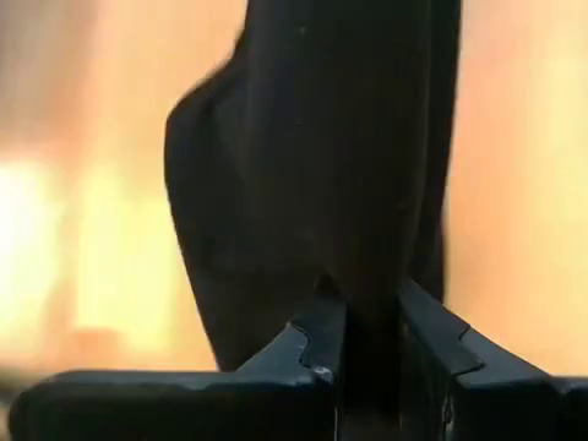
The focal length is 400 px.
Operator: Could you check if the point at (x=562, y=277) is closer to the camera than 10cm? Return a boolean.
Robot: false
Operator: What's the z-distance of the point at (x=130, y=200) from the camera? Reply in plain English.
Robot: Measured from the camera, the point at (x=130, y=200) is 34cm away.
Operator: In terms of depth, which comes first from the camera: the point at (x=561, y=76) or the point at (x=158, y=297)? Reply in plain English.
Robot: Weighing the point at (x=561, y=76) against the point at (x=158, y=297) for camera distance, the nearer is the point at (x=561, y=76).
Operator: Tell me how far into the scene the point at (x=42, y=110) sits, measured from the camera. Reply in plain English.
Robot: From the lens, the point at (x=42, y=110) is about 37cm away.
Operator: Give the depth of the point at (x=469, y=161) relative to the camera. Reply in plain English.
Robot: From the lens, the point at (x=469, y=161) is about 28cm away.
